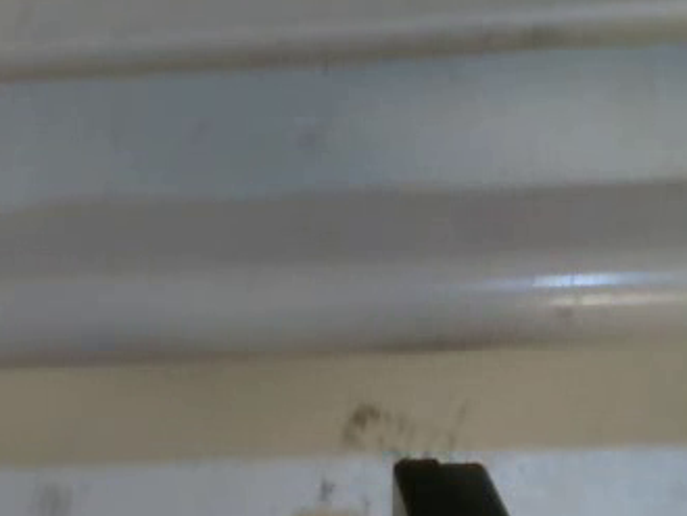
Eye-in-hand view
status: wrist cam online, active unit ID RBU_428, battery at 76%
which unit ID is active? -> The active unit ID is RBU_428.
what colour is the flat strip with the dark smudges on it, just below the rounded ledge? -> Beige
For this image, determine the depth of the surface at (447,21). In inches, please. Answer in JSON. -> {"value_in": 5.3}
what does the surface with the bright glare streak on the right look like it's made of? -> Smooth, shiny plastic or painted metal
Estimate the distance between the camera and the spot at pixel (216,306). In inches, please. Answer in JSON. -> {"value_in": 6.4}
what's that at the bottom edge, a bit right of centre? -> A dark, blocky tip, probably the gripper's
What's the z-distance of the surface at (274,514) from the camera, in inches? Answer in JSON. -> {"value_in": 11.0}
